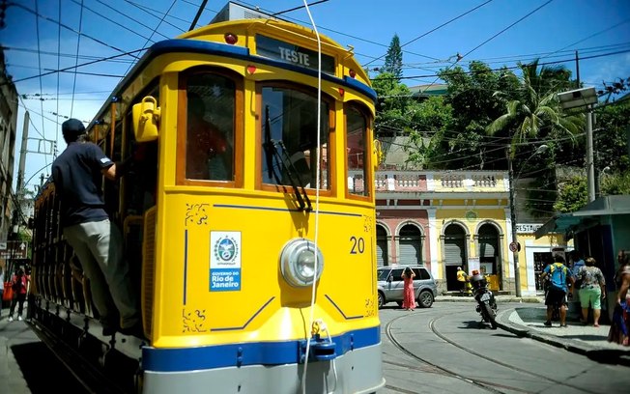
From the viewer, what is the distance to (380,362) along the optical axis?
4492 mm

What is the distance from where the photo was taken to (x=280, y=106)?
432cm

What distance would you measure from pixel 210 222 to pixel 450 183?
23508 mm

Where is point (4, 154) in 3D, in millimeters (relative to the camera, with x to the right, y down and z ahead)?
(-13985, -1936, 22547)

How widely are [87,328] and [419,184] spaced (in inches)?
853

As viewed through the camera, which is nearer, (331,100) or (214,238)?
(214,238)

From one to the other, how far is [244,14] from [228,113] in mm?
1253

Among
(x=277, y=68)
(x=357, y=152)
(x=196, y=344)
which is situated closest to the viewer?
(x=196, y=344)

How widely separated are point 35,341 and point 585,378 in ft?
36.7

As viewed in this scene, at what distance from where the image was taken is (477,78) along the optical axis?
104 feet

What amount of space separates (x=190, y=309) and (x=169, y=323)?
177 millimetres

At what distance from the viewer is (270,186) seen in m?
4.08

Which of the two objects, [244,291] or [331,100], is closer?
[244,291]

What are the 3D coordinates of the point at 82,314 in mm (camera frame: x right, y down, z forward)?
(-2679, 1353, 5773)

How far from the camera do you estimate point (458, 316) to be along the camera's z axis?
15312mm

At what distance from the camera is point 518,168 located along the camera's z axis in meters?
30.2

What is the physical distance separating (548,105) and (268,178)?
97.1 feet

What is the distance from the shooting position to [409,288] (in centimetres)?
1777

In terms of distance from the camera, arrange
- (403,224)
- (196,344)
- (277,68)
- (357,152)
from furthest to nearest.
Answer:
1. (403,224)
2. (357,152)
3. (277,68)
4. (196,344)

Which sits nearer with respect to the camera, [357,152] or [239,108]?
[239,108]

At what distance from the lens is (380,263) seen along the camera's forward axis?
25125mm

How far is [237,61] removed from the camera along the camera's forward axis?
404 cm

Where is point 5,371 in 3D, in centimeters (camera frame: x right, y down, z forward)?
(-488, 275, 789)
